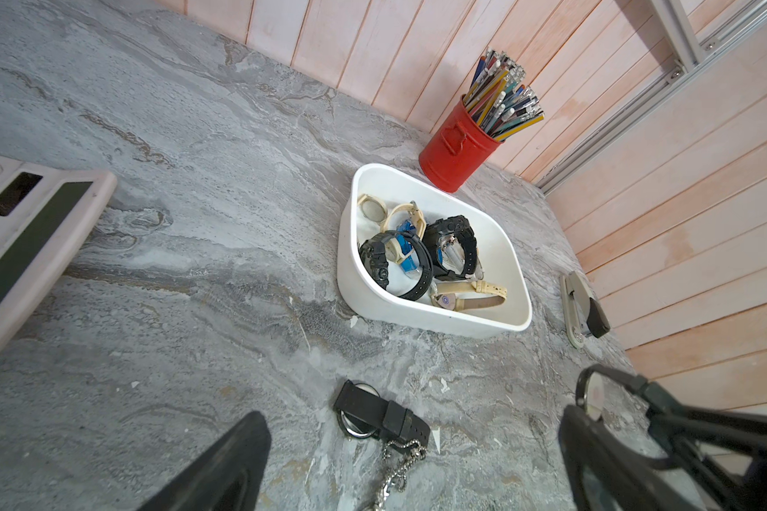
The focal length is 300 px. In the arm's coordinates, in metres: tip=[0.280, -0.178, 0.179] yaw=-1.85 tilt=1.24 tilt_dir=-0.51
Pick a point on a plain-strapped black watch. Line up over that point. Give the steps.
Plain-strapped black watch: pixel (375, 416)
Going straight down, the gripper lands at: (280, 472)
Error right in the image: about 0.058 m
Error up in the image: about 0.035 m
Image right, in the arm's axes = (cos(yaw), sin(yaw)) = (cos(-1.85), sin(-1.85)) = (-0.276, -0.961)
Image up, in the arm's axes = (-sin(yaw), cos(yaw)) = (0.961, -0.276)
Move = error right * image right + error up * image up = 0.058 * (-0.276, -0.961) + 0.035 * (0.961, -0.276) = (0.018, -0.065) m
New position = tip + move = (0.280, -0.178) + (0.018, -0.065) = (0.298, -0.243) m
Length of the move = sqrt(0.018^2 + (-0.065)^2) = 0.067 m
Lined up before the move (within 0.02 m)? 0.067 >= 0.02, so no
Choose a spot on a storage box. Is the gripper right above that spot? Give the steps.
Storage box: pixel (378, 181)
Going straight down, the gripper lands at: (280, 472)
Error right in the image: about 0.024 m
Error up in the image: about 0.256 m
Image right, in the arm's axes = (cos(yaw), sin(yaw)) = (cos(-1.85), sin(-1.85)) = (-0.276, -0.961)
Image up, in the arm's axes = (-sin(yaw), cos(yaw)) = (0.961, -0.276)
Move = error right * image right + error up * image up = 0.024 * (-0.276, -0.961) + 0.256 * (0.961, -0.276) = (0.239, -0.094) m
New position = tip + move = (0.280, -0.178) + (0.239, -0.094) = (0.519, -0.272) m
Length of the move = sqrt(0.239^2 + (-0.094)^2) = 0.257 m
Lined up (within 0.02 m)? 0.257 >= 0.02, so no
